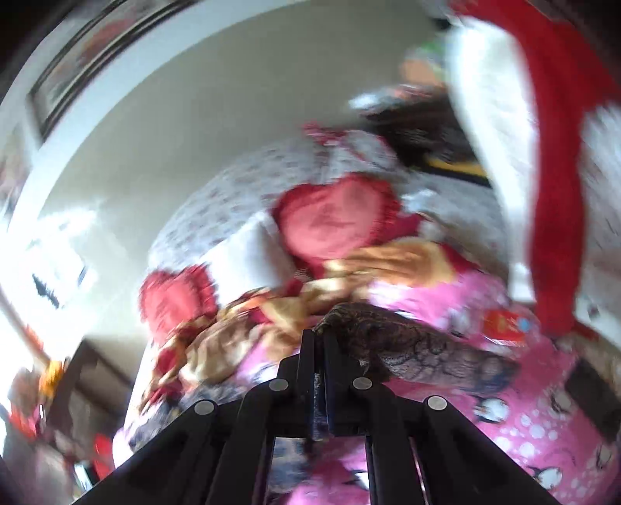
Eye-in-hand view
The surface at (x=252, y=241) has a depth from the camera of 0.792 m.
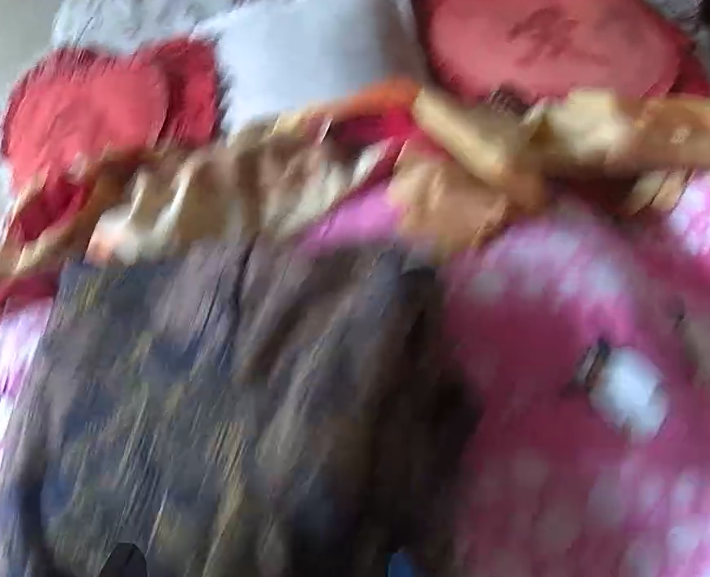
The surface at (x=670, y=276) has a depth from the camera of 0.307 m.
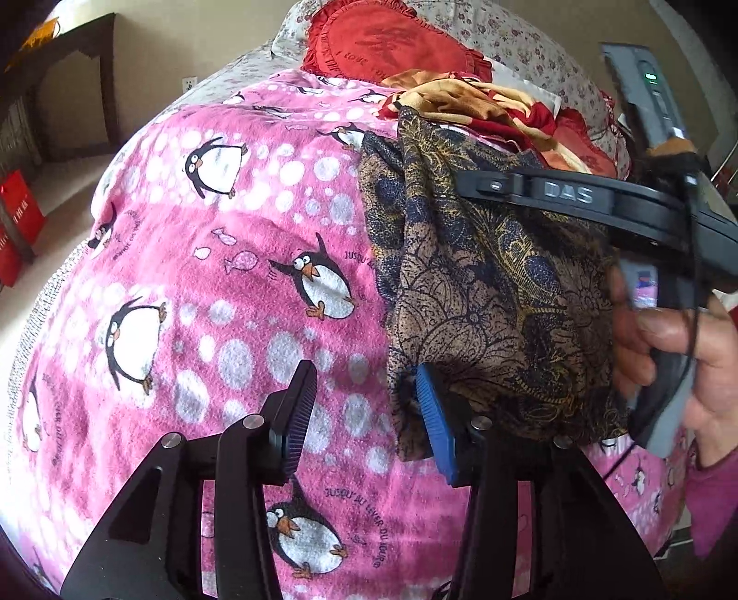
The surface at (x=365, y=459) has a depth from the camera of 0.128 m.
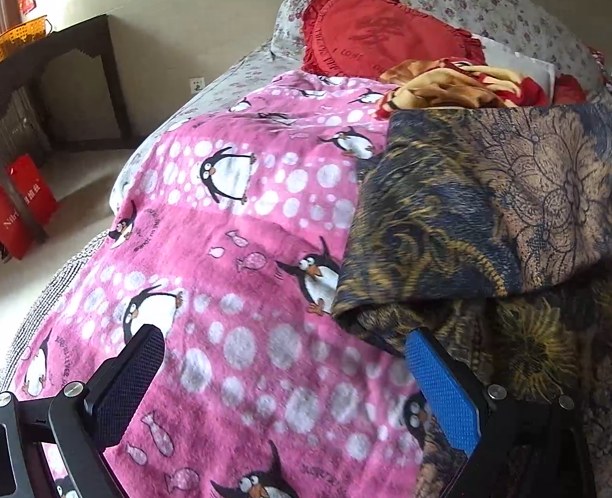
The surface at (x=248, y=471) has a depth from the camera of 0.113 m.
